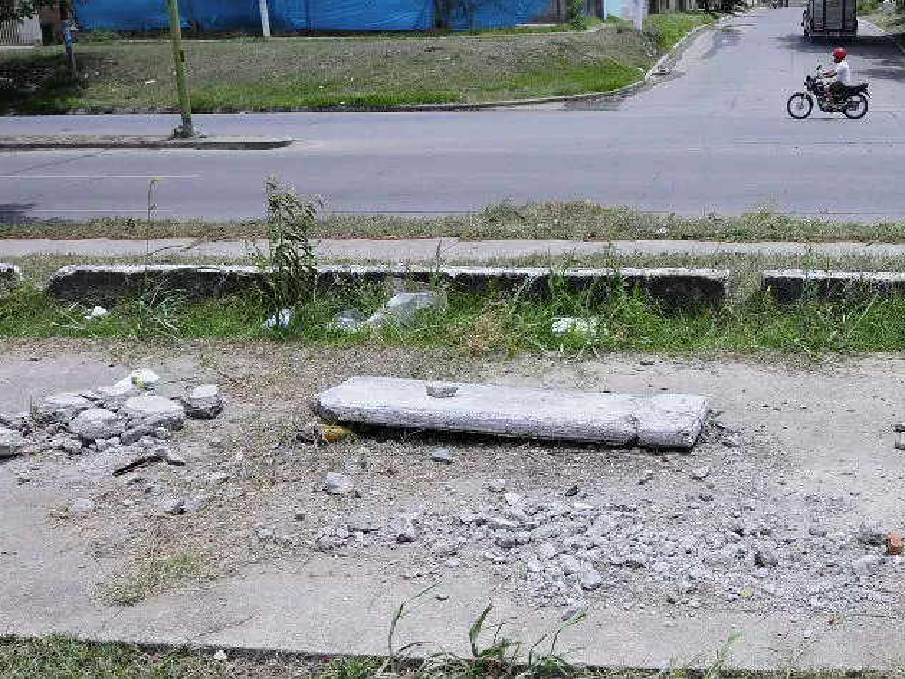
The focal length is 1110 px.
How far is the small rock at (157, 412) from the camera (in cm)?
569.1
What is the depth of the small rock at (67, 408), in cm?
570.7
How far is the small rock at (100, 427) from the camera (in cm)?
552.7
